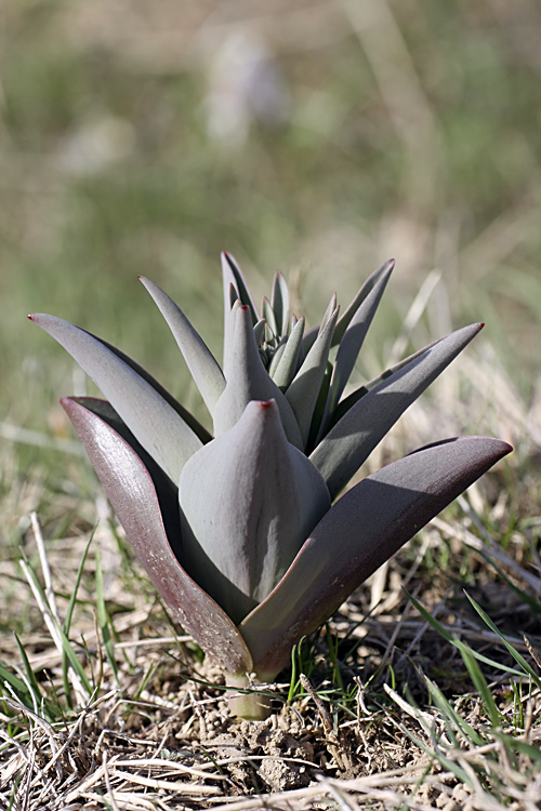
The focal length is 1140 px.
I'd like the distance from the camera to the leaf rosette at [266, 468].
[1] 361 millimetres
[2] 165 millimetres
[1]
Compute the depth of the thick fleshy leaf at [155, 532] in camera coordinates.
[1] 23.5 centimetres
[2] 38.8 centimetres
[2]
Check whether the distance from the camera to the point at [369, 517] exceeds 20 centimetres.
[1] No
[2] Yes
[2]
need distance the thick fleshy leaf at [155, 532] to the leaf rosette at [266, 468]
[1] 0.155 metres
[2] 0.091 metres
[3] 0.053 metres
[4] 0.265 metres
[3]
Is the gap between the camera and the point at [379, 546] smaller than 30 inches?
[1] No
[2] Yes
[2]
